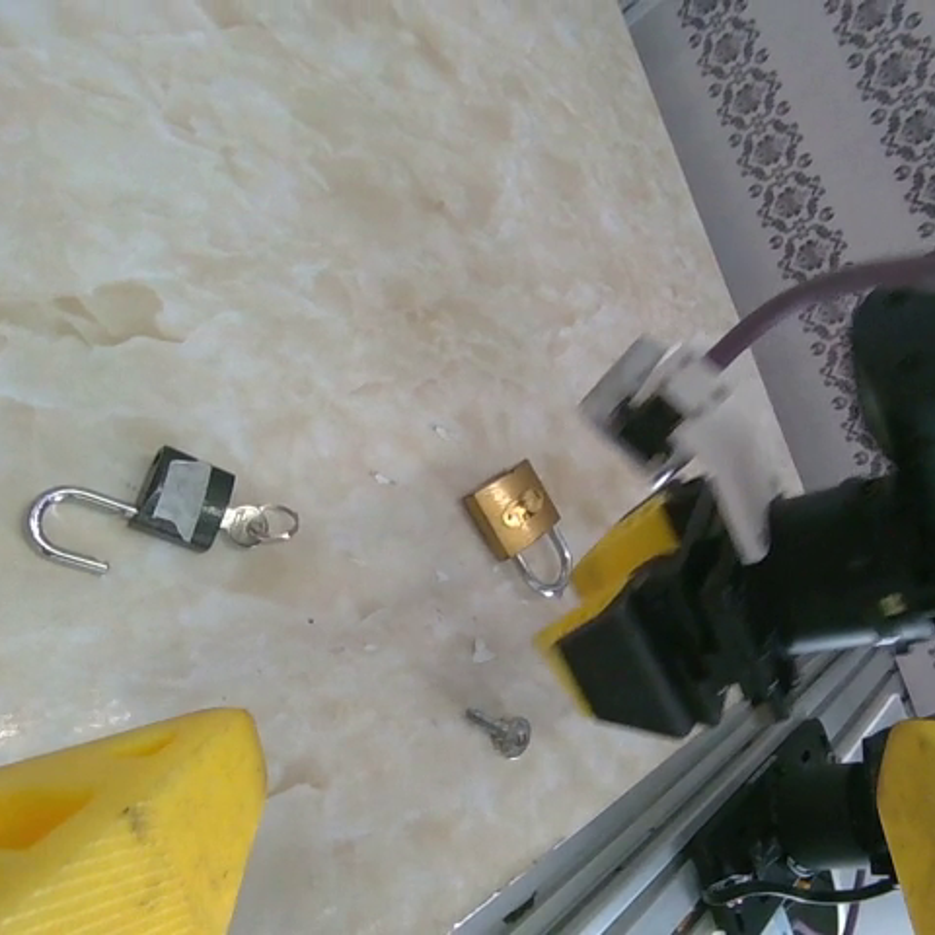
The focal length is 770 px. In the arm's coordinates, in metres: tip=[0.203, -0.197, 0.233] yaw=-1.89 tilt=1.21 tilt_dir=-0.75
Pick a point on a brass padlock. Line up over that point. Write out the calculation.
Brass padlock: pixel (517, 515)
Going straight down, the gripper lands at: (8, 861)
Gap right in the picture ≈ 0.171 m
Gap up in the picture ≈ 0.178 m
Picture right, in the arm's axes = (cos(yaw), sin(yaw)) = (cos(-1.89), sin(-1.89)) = (-0.314, -0.949)
Picture up, in the arm's axes = (-sin(yaw), cos(yaw)) = (0.949, -0.314)
Move = gap right * picture right + gap up * picture up = 0.171 * (-0.314, -0.949) + 0.178 * (0.949, -0.314) = (0.115, -0.218) m
New position = tip + move = (0.203, -0.197) + (0.115, -0.218) = (0.318, -0.415) m
Length of the move = sqrt(0.115^2 + (-0.218)^2) = 0.246 m
Lined up to begin with (within 0.02 m)? 0.246 >= 0.02, so no
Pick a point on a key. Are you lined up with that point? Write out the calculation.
Key: pixel (499, 731)
Going straight down, the gripper lands at: (8, 861)
Gap right in the picture ≈ 0.183 m
Gap up in the picture ≈ 0.070 m
Picture right, in the arm's axes = (cos(yaw), sin(yaw)) = (cos(-1.89), sin(-1.89)) = (-0.314, -0.949)
Picture up, in the arm's axes = (-sin(yaw), cos(yaw)) = (0.949, -0.314)
Move = gap right * picture right + gap up * picture up = 0.183 * (-0.314, -0.949) + 0.070 * (0.949, -0.314) = (0.009, -0.196) m
New position = tip + move = (0.203, -0.197) + (0.009, -0.196) = (0.212, -0.393) m
Length of the move = sqrt(0.009^2 + (-0.196)^2) = 0.196 m
Lined up (within 0.02 m)? 0.196 >= 0.02, so no
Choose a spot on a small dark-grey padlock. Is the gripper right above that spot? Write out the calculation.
Small dark-grey padlock: pixel (187, 499)
Going straight down, the gripper lands at: (8, 861)
Gap right in the picture ≈ 0.011 m
Gap up in the picture ≈ 0.120 m
Picture right, in the arm's axes = (cos(yaw), sin(yaw)) = (cos(-1.89), sin(-1.89)) = (-0.314, -0.949)
Picture up, in the arm's axes = (-sin(yaw), cos(yaw)) = (0.949, -0.314)
Move = gap right * picture right + gap up * picture up = 0.011 * (-0.314, -0.949) + 0.120 * (0.949, -0.314) = (0.110, -0.048) m
New position = tip + move = (0.203, -0.197) + (0.110, -0.048) = (0.313, -0.245) m
Length of the move = sqrt(0.110^2 + (-0.048)^2) = 0.120 m
Lined up (within 0.02 m)? 0.120 >= 0.02, so no
